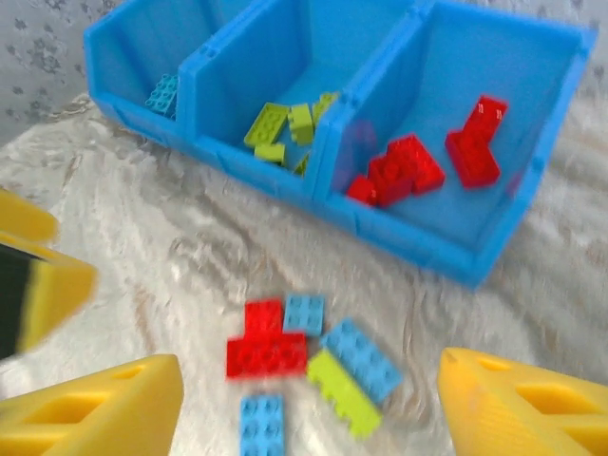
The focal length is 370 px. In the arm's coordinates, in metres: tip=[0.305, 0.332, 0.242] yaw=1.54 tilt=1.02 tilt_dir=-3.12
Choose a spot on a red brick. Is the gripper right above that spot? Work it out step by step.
Red brick: at (266, 347)
Spot straight below the gripper: (336, 434)
Offset right in the picture ≈ -0.053 m
Offset up in the picture ≈ 0.062 m
Picture right, in the arm's axes = (cos(yaw), sin(yaw)) = (cos(1.54), sin(1.54)) = (0.031, 1.000)
Picture up, in the arm's axes = (-sin(yaw), cos(yaw)) = (-1.000, 0.031)
Move = offset right × picture right + offset up × picture up = -0.053 × (0.031, 1.000) + 0.062 × (-1.000, 0.031) = (-0.064, -0.051) m
Goal = tip + move = (0.305, 0.332) + (-0.064, -0.051) = (0.241, 0.281) m
Length of the move = √((-0.064)² + (-0.051)²) = 0.082 m
Lined up (within 0.02 m)? 0.082 ≥ 0.02, so no
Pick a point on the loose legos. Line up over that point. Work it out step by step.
Loose legos: at (361, 359)
Spot straight below the gripper: (336, 434)
Offset right in the picture ≈ 0.022 m
Offset up in the picture ≈ 0.051 m
Picture right, in the arm's axes = (cos(yaw), sin(yaw)) = (cos(1.54), sin(1.54)) = (0.031, 1.000)
Picture up, in the arm's axes = (-sin(yaw), cos(yaw)) = (-1.000, 0.031)
Move = offset right × picture right + offset up × picture up = 0.022 × (0.031, 1.000) + 0.051 × (-1.000, 0.031) = (-0.050, 0.024) m
Goal = tip + move = (0.305, 0.332) + (-0.050, 0.024) = (0.255, 0.356) m
Length of the move = √((-0.050)² + 0.024²) = 0.055 m
Lined up before moving (within 0.02 m)? 0.055 ≥ 0.02, so no
